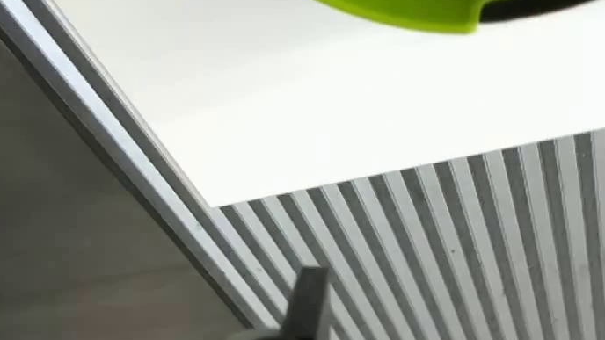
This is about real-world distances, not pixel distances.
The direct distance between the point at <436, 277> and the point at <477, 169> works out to 102 mm.
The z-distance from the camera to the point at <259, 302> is 457 mm.
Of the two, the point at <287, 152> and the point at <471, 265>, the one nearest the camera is the point at <287, 152>.
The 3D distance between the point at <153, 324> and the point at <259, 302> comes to 1546 mm.
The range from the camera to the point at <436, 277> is 417 mm.
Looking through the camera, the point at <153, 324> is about 1908 mm away.
